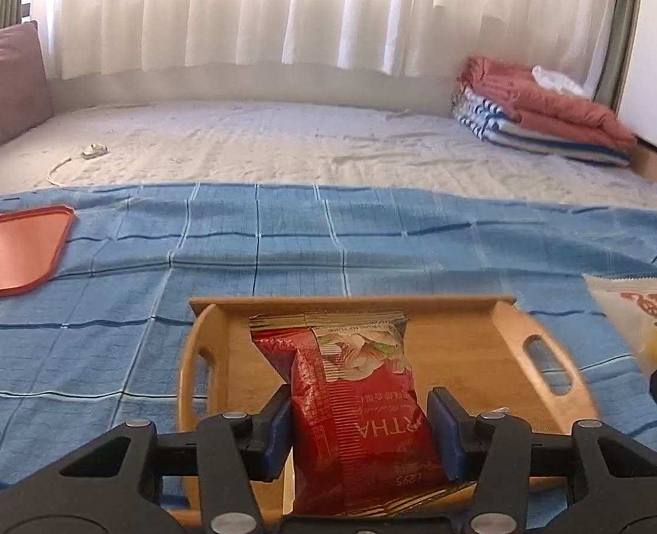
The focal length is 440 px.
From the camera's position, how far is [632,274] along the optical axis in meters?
0.59

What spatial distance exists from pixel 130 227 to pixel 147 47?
3.404ft

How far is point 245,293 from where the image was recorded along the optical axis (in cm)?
49.8

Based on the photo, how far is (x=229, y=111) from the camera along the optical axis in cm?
132.2

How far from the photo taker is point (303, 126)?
1204 millimetres

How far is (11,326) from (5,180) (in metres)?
0.60

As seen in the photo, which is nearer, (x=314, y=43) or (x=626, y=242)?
(x=626, y=242)

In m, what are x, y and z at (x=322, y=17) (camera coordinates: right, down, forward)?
(-0.035, -0.834, 1.320)

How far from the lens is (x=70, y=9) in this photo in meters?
1.18

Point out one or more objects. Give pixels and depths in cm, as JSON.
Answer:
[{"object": "wooden tray", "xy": [487, 353], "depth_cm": 43.4}, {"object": "red snack packet", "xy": [357, 407], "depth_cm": 12.8}]

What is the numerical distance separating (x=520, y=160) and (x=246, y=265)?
2.999 feet

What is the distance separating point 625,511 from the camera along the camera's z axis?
0.05 meters

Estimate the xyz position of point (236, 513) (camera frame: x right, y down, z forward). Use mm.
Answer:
(-16, 39, 62)

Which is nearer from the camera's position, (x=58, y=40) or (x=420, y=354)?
(x=420, y=354)

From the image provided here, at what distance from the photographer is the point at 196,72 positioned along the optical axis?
1386mm

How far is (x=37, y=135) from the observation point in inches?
43.82

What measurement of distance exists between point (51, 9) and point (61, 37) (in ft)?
0.42
